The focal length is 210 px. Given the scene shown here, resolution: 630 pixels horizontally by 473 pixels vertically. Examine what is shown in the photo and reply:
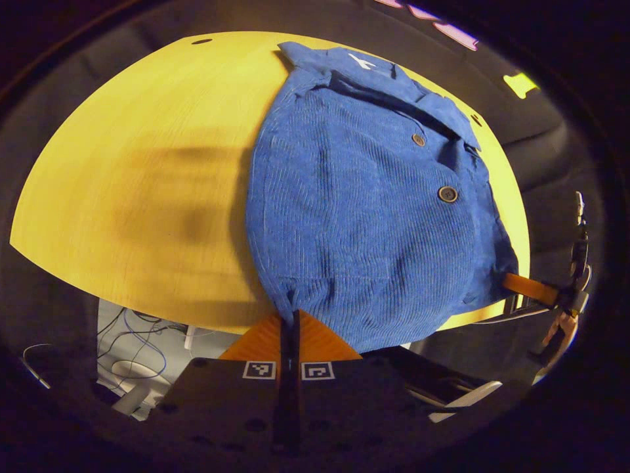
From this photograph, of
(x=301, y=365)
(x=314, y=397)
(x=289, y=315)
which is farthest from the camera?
(x=289, y=315)

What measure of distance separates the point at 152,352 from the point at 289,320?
1.118 meters

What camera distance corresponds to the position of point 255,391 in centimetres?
6.0

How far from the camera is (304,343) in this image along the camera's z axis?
107 mm

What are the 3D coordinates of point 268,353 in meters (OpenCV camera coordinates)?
(-0.023, 0.072, 0.096)

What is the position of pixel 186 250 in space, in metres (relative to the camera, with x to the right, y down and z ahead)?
(-0.115, 0.014, 0.163)

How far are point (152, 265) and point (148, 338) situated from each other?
39.66 inches

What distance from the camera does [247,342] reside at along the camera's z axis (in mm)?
106

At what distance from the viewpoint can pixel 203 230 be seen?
0.170 metres

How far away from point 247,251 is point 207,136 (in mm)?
149

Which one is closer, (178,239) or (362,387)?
(362,387)

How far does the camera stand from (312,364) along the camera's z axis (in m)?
0.080

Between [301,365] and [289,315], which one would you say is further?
[289,315]

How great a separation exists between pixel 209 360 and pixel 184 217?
5.78 inches

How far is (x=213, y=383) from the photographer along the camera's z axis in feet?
0.196

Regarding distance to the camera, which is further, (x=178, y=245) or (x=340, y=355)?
(x=178, y=245)

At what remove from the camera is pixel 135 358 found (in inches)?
23.95

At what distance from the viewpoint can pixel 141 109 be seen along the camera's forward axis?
163 millimetres

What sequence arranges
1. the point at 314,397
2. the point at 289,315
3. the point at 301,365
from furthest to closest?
the point at 289,315, the point at 301,365, the point at 314,397

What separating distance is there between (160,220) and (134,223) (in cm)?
3.4

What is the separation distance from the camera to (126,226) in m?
0.150

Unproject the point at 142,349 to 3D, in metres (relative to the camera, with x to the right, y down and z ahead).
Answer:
(-0.860, 0.666, 0.646)

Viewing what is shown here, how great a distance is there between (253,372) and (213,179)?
18.3 cm
